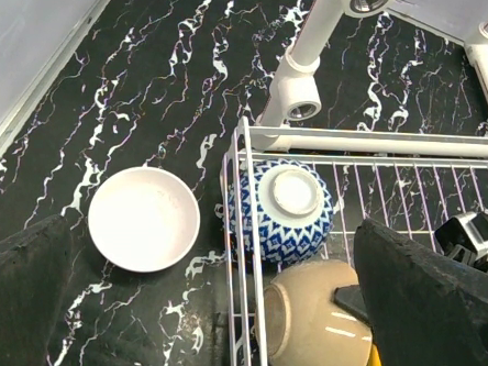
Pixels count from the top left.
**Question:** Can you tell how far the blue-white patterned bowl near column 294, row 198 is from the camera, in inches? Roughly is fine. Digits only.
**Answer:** 18

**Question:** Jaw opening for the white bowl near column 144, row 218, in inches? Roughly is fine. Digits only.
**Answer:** 4

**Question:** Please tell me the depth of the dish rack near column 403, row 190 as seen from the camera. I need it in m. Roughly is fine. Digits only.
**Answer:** 0.61

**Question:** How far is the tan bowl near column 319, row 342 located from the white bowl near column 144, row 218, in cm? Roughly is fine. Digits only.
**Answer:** 23

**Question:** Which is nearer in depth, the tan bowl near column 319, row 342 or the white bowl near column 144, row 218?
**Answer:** tan bowl

